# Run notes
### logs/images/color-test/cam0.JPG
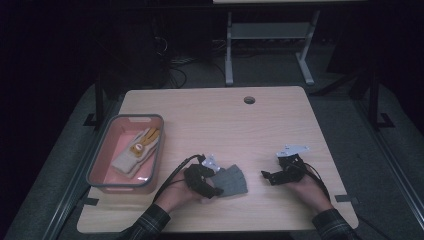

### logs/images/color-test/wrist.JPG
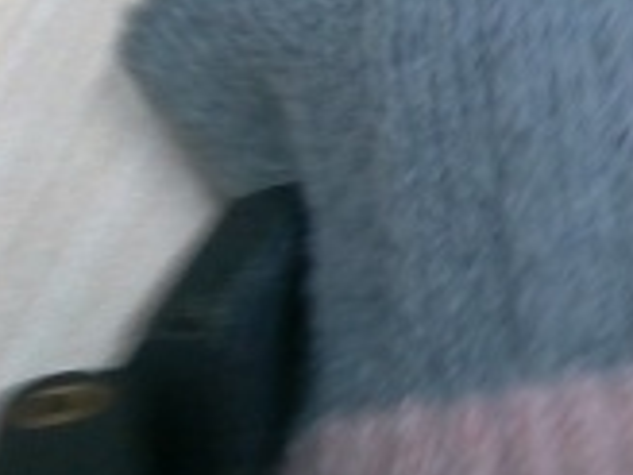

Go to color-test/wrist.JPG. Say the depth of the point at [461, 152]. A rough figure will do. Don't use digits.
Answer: eighty-four millimetres
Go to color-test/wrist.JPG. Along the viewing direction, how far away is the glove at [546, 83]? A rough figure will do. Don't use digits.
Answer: eighty-four millimetres
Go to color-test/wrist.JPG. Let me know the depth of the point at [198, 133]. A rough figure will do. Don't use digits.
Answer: one hundred millimetres
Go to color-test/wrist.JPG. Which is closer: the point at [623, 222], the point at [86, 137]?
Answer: the point at [623, 222]
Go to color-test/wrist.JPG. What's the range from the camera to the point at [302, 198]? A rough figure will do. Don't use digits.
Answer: ninety-two millimetres
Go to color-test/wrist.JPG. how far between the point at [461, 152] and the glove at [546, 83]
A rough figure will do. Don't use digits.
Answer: twelve millimetres
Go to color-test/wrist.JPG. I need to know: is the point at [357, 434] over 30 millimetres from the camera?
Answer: yes
